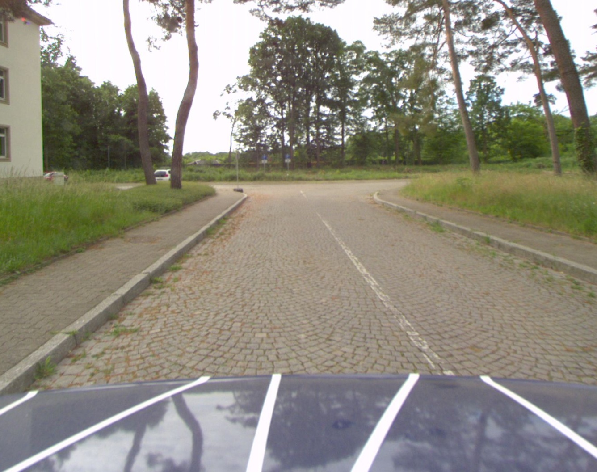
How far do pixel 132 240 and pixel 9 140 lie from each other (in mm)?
21134

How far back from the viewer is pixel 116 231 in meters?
8.85

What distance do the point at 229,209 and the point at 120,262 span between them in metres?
8.40

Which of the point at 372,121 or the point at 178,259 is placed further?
the point at 372,121

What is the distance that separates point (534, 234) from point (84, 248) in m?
9.24

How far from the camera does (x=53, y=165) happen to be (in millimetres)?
63052

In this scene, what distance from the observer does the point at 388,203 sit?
17258mm

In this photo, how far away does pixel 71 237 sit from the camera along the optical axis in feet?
25.2

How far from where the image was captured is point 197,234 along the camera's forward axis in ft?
31.6

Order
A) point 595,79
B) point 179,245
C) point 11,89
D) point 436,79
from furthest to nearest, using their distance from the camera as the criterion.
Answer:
1. point 595,79
2. point 436,79
3. point 11,89
4. point 179,245

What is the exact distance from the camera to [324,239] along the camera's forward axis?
9720mm

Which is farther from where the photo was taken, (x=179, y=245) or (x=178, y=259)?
(x=179, y=245)

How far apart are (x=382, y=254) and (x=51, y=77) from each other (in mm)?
55198

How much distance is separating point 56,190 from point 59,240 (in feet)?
4.80

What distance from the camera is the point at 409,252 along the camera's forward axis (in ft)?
27.3

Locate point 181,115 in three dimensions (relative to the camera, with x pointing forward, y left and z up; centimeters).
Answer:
(1734, 526, 537)

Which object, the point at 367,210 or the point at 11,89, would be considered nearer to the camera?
the point at 367,210

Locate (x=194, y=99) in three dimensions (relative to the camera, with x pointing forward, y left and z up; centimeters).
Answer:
(1738, 470, 613)

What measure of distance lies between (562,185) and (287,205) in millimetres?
9575

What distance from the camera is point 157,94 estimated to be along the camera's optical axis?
220 ft

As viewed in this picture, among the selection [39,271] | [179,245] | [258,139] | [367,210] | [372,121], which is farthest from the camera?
[372,121]

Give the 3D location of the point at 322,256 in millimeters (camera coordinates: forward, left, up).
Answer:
(7895, -429, -339)

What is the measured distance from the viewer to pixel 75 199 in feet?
26.3
